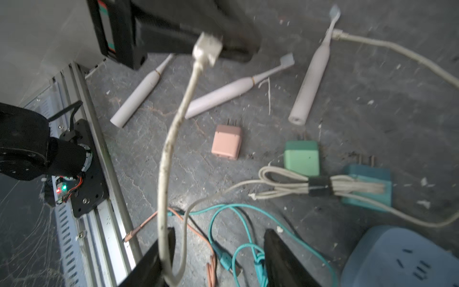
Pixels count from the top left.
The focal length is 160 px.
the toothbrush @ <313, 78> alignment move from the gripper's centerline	0.141 m to the right, 0.062 m up
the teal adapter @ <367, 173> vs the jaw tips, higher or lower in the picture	higher
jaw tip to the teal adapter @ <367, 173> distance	0.198 m
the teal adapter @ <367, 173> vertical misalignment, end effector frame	0.027 m down
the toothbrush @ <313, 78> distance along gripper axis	0.204 m
